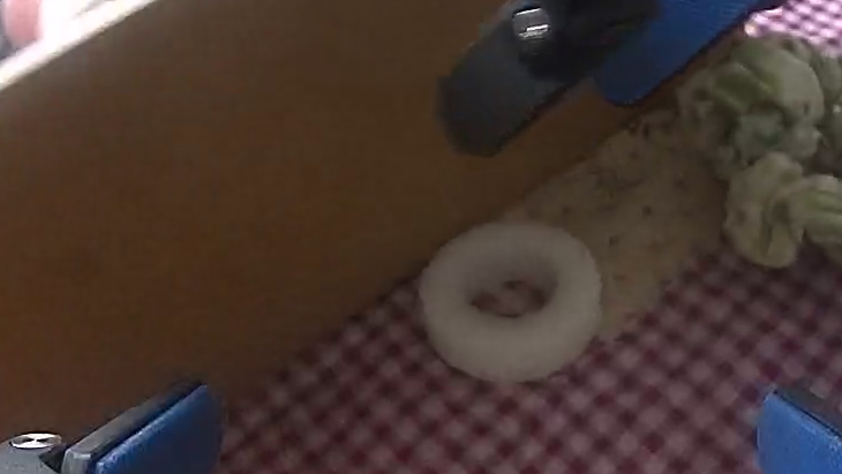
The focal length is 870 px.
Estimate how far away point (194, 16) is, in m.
0.15
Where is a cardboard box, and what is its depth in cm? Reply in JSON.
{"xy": [150, 202], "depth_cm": 16.3}
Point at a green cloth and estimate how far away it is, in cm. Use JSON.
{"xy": [817, 140], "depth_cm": 21.4}
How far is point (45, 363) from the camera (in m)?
0.16
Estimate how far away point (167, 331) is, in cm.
18.1
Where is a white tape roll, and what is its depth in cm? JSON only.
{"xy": [496, 347], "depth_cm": 19.9}
